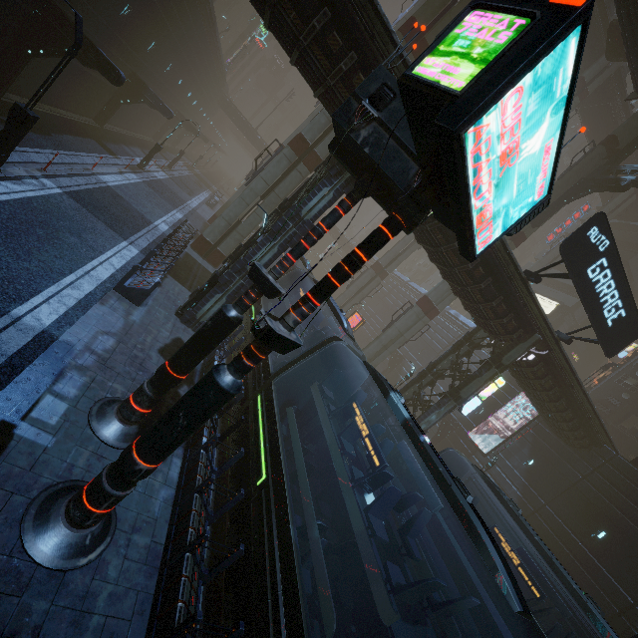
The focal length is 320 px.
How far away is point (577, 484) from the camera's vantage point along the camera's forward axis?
22609 mm

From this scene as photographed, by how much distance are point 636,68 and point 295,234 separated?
24.8 m

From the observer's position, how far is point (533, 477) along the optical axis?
24781 mm

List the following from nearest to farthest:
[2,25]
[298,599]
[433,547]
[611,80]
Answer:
1. [298,599]
2. [433,547]
3. [2,25]
4. [611,80]

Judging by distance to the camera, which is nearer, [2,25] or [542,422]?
[2,25]

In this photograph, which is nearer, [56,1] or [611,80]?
[56,1]

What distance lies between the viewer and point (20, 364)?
264 inches

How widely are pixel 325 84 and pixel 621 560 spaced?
30148mm

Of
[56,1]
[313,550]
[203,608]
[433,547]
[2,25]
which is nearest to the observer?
[313,550]

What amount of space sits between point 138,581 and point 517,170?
343 inches

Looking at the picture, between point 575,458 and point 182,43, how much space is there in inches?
1810

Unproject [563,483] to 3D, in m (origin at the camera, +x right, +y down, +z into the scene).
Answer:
(17.90, 12.07, 23.33)

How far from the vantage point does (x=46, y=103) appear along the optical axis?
1938 cm

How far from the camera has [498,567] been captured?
4758mm

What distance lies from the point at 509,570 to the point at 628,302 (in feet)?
49.3

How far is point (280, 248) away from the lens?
12789 millimetres

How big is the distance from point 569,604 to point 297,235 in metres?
27.0

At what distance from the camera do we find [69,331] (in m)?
8.34

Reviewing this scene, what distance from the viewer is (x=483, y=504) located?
25.8 metres

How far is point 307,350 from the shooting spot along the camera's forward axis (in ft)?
35.6

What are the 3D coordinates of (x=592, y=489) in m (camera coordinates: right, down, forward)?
(18.82, 11.76, 21.94)

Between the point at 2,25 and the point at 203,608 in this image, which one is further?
the point at 2,25

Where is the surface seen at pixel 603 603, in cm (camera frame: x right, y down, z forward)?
(1656, 1656, 1856)
